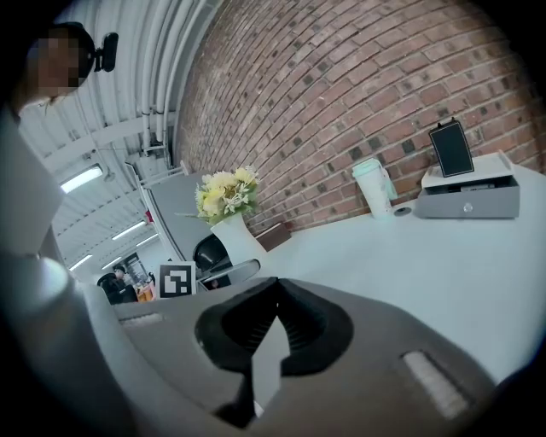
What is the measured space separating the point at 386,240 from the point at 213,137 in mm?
1227

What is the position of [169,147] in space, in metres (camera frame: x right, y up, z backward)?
(-1.837, 1.208, -1.722)

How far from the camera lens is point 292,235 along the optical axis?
0.754 m

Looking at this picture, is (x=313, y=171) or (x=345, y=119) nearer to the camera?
(x=345, y=119)

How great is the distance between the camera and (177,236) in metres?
0.753

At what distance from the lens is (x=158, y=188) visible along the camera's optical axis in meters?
0.730

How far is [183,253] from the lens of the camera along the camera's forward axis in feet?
2.453

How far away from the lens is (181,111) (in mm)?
1095

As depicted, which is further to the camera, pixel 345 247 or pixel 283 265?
pixel 283 265

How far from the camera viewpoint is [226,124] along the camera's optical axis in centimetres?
74.6

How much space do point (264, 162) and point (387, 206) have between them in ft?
2.036

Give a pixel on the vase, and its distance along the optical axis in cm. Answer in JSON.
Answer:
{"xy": [237, 241], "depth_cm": 27.1}

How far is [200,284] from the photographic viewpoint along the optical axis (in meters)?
0.186

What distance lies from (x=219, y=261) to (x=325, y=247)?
0.740 meters

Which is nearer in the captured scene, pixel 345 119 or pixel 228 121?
pixel 345 119

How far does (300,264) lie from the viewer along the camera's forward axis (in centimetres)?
42.2

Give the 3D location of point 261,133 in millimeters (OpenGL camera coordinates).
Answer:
(-70, 446, -623)

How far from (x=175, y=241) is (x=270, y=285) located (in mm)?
930
